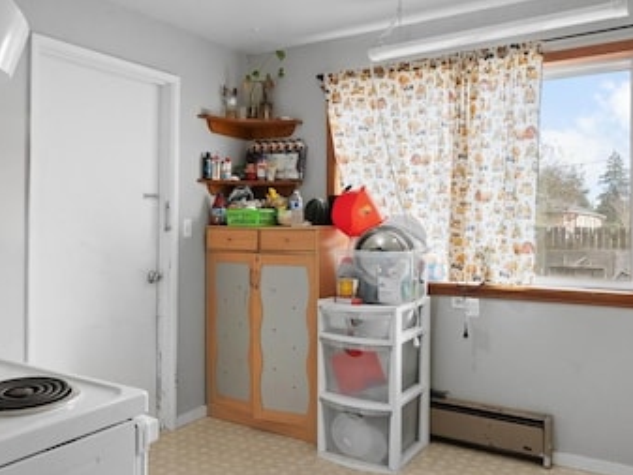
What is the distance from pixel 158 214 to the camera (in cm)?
342

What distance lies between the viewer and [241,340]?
346 centimetres

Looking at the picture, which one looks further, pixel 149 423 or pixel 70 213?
pixel 70 213

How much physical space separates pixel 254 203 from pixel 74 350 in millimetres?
1320

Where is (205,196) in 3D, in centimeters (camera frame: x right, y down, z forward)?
(-71, -27, 365)

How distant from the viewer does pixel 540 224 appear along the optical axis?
3069 mm

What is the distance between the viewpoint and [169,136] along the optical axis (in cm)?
339

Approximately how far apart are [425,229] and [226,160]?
4.59 feet

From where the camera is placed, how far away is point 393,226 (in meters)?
3.06

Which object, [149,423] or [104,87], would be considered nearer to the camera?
[149,423]

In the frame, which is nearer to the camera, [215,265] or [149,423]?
[149,423]

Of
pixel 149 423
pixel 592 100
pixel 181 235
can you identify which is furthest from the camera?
pixel 181 235

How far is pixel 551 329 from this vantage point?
9.55 feet

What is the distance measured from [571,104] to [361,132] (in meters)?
1.16

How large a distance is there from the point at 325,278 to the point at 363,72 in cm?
125

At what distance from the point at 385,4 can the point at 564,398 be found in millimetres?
2285

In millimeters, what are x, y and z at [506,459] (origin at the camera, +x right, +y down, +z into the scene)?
(1005, 1173, 2938)

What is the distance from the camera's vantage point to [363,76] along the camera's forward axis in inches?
133

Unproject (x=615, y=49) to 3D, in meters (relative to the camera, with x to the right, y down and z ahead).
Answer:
(1.46, -0.92, 2.75)

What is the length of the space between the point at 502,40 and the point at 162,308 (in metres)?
2.47

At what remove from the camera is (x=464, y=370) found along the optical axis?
315 cm

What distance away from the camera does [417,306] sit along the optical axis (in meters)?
3.09

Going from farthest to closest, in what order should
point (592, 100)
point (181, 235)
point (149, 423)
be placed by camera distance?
point (181, 235)
point (592, 100)
point (149, 423)
